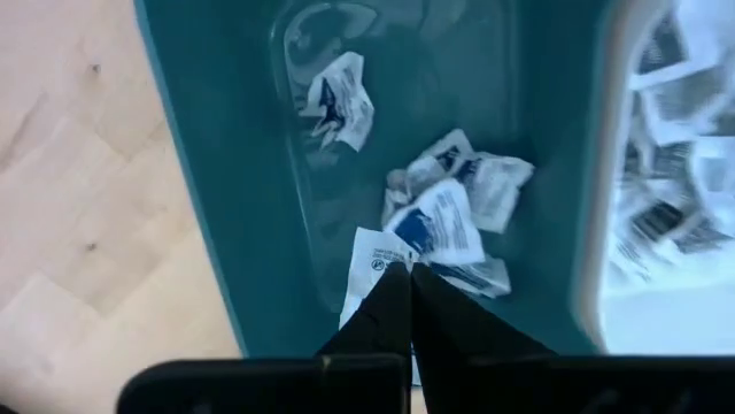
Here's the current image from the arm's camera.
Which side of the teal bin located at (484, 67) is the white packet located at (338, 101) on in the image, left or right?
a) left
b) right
a
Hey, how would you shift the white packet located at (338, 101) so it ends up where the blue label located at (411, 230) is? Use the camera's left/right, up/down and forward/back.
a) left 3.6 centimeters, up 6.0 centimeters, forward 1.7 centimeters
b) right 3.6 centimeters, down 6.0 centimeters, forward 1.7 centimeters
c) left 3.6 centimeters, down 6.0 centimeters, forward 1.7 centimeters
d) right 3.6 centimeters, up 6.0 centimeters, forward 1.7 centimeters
b
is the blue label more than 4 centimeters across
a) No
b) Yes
a
